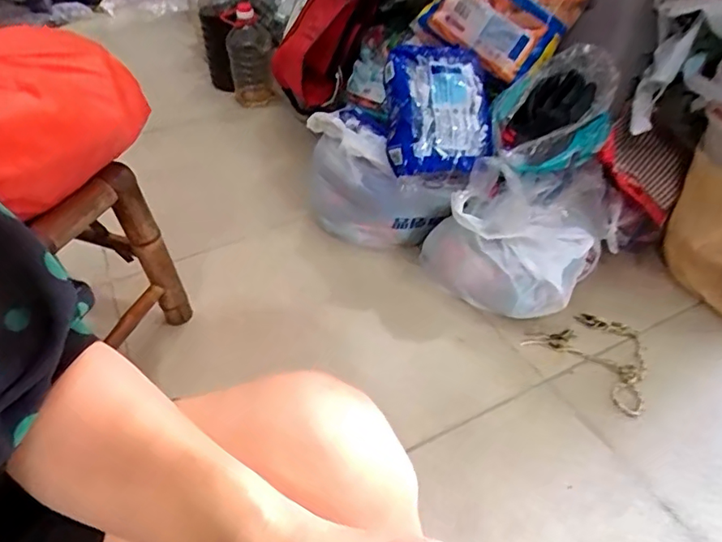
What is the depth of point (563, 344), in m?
0.89
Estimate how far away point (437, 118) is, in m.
0.92
